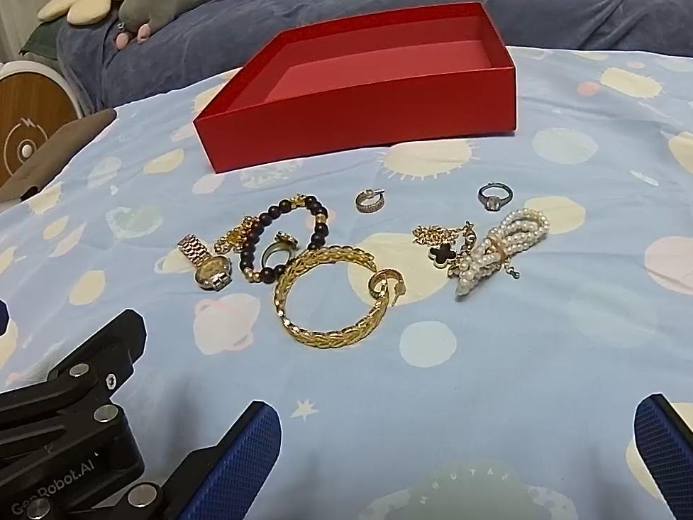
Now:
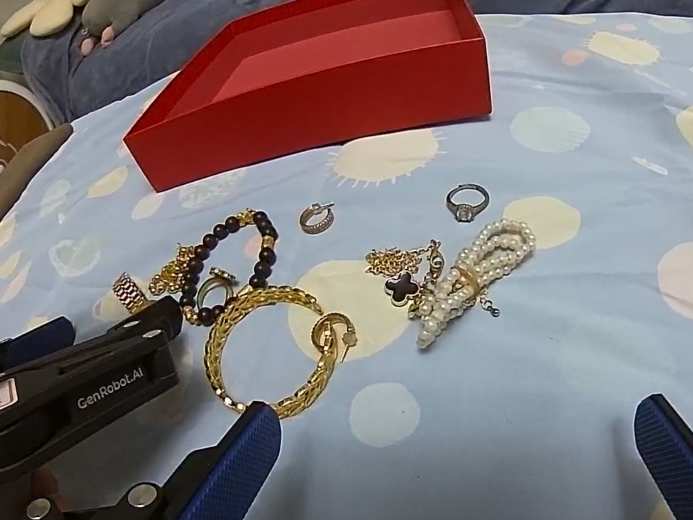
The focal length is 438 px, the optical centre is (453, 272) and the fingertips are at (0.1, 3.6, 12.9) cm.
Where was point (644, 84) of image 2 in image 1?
[645, 114]
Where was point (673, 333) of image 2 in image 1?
[657, 299]
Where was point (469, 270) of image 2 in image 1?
[498, 241]
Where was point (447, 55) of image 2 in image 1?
[481, 80]
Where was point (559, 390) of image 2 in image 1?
[568, 332]
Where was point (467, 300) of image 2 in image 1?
[496, 263]
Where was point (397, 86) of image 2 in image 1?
[440, 101]
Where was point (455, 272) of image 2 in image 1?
[487, 241]
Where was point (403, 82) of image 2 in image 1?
[445, 98]
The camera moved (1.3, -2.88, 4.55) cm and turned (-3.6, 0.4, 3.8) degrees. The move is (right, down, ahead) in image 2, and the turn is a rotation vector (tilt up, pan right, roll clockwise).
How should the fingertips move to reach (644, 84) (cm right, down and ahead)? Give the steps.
Match in image 1: (645, 114)
Lens distortion: too large to triangulate
Depth by eye ≈ 24.7 cm
Right of the camera ≈ 12.4 cm
Down from the camera ≈ -12.2 cm
From the fingertips = (right, down, depth) - fingertips = (12.4, -12.2, 24.7) - (0.1, 3.6, 12.9) = (12.3, -15.8, 11.8) cm
Would closing now pinch that exact spot? no
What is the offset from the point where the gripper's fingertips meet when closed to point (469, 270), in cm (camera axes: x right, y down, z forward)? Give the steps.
Match in image 1: (498, 241)
Lens distortion: small
Corrected for the turn = (498, 241) rotated by (3.6, -0.4, -3.8) degrees = (492, 210)
Parallax in y = 210 - 270 = -60 px
Pixels from centre = 210 - 272 = -62 px
Depth = (focal length * move down - pixels from centre * move ahead) / parallax = (438 * (-2.88) - (-62) * 4.55) / (-60) = (-1261.44 - (-282.1)) / (-60) = -979.34 / (-60) = 16.3 cm
Right of the camera = (x - centre x) * depth / focal length = (469 - 453) * 16.3 / 438 = 0.6 cm
Down from the camera = (y - centre y) * depth / focal length = (270 - 272) * 16.3 / 438 = -0.1 cm
From the fingertips = (right, down, depth) - fingertips = (0.6, -0.1, 16.3) - (0.1, 3.6, 12.9) = (0.5, -3.7, 3.4) cm
Would closing now pinch that exact spot? no
